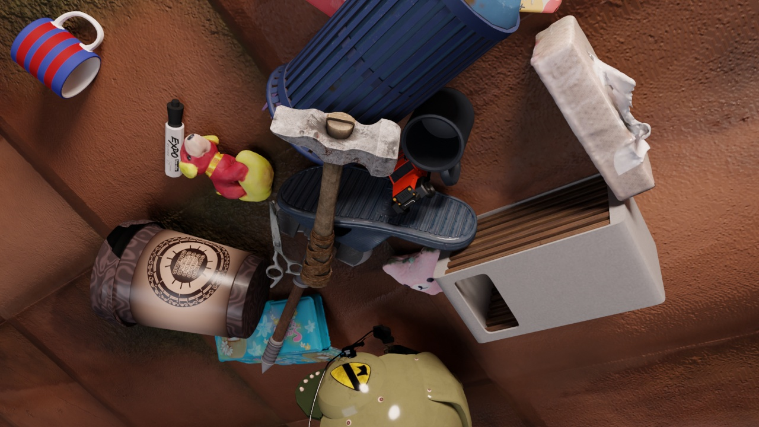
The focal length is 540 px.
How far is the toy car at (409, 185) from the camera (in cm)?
65.9
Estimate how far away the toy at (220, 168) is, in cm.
77.4
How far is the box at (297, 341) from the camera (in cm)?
95.1
